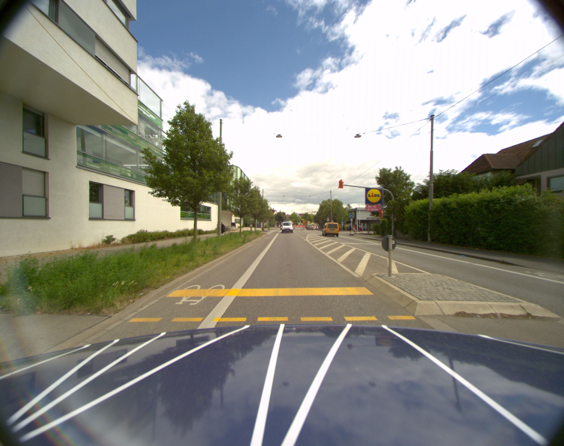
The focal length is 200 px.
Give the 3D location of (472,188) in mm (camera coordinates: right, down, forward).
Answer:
(17730, -3469, 18589)

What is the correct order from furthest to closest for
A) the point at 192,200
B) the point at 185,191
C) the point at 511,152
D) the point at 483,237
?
1. the point at 511,152
2. the point at 483,237
3. the point at 192,200
4. the point at 185,191

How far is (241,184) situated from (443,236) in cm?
1720

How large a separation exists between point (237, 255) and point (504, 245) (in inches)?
562

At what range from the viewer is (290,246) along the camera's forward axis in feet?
45.7

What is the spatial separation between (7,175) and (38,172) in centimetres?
103

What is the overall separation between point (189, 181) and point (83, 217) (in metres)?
7.69

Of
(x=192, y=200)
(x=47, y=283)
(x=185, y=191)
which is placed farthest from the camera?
(x=192, y=200)

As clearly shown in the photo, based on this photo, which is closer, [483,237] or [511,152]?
[483,237]

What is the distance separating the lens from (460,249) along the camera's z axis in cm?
1197

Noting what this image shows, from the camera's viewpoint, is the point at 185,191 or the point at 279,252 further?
the point at 279,252

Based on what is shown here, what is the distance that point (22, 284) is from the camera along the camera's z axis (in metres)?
4.21

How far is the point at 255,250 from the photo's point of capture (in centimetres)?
1289

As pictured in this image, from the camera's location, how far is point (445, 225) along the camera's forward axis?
45.2 ft

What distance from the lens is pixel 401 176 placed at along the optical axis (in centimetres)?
2917

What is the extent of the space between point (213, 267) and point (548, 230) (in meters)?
14.9

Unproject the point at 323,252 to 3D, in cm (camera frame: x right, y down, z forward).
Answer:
(224, 150, 1108)

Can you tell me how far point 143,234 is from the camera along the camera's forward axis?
14.6 metres

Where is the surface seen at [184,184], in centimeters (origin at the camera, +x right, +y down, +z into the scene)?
(-435, -178, 875)

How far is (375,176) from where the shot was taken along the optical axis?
3152 cm

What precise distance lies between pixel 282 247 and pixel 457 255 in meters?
9.88

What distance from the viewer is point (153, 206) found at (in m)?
17.3

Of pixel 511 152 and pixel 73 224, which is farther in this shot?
pixel 511 152
